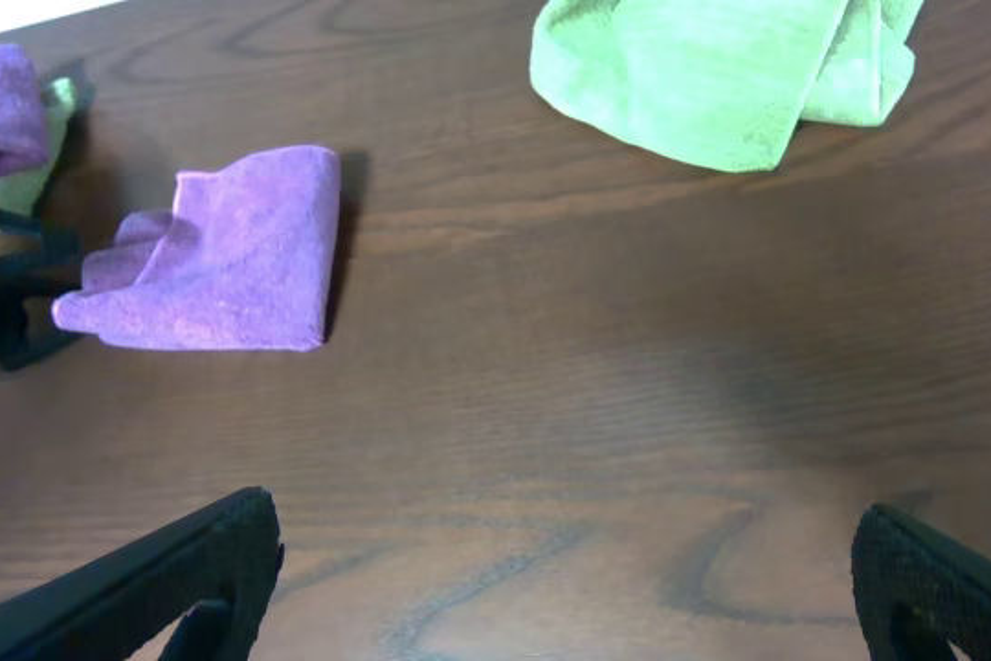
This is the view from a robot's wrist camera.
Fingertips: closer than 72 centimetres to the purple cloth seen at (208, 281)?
yes
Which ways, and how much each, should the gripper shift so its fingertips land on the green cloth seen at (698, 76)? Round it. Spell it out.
eight centimetres to the right, six centimetres up, thirty-two centimetres forward
